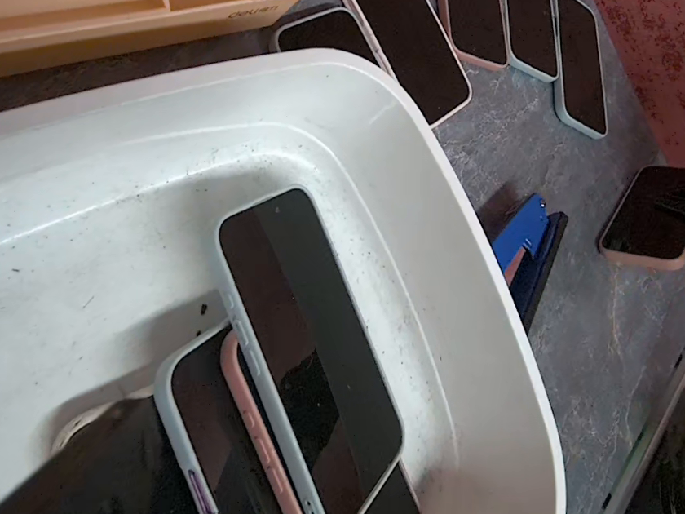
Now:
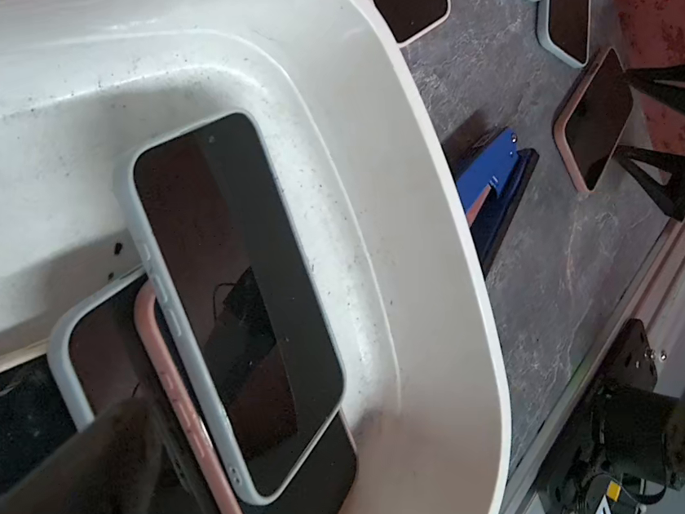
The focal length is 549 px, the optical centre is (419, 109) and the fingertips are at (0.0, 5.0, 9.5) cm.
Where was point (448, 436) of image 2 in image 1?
[504, 485]
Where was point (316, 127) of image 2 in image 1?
[362, 200]
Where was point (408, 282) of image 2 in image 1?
[454, 336]
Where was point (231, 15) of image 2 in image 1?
[288, 107]
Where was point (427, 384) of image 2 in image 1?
[480, 435]
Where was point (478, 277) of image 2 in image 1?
[517, 325]
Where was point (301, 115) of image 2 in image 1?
[348, 190]
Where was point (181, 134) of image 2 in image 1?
[254, 205]
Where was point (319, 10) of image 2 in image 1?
[358, 97]
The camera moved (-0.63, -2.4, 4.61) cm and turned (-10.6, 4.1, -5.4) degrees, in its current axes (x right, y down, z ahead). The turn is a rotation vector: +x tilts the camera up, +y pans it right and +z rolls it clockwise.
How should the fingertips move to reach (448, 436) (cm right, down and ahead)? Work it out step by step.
Same point in image 1: (504, 485)
Lens distortion: small
Without the rotation = (504, 485) rotated by (10.6, -4.1, 5.4) degrees = (430, 353)
Shift in y = 353 - 436 = -83 px
Pixels from centre = 353 - 109 = 244 px
Depth = (focal length · move down - pixels from centre · move ahead) / shift = (549 · (-2.4) - 244 · 4.61) / (-83) = (-1317.6 - 1124.84) / (-83) = -2442.44 / (-83) = 29.4 cm
Right of the camera ≈ 1.6 cm
Down from the camera ≈ 16.4 cm
From the fingertips = (right, down, depth) - fingertips = (1.6, 16.4, 29.4) - (0.0, 5.0, 9.5) = (1.6, 11.4, 19.9) cm
Is that point where the fingertips would close? no
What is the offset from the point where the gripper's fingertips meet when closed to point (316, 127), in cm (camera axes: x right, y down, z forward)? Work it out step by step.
Same point in image 1: (362, 200)
Lens distortion: small, but non-square pixels can throw off triangulation
Depth by eye ≈ 29.8 cm
Right of the camera = (x - centre x) · depth / focal length = (316 - 419) · 29.8 / 549 = -5.6 cm
Down from the camera = (y - centre y) · depth / focal length = (127 - 109) · 29.8 / 549 = 1.0 cm
From the fingertips = (right, down, depth) - fingertips = (-5.6, 1.0, 29.8) - (0.0, 5.0, 9.5) = (-5.6, -4.0, 20.3) cm
Is that point where the fingertips would close? no
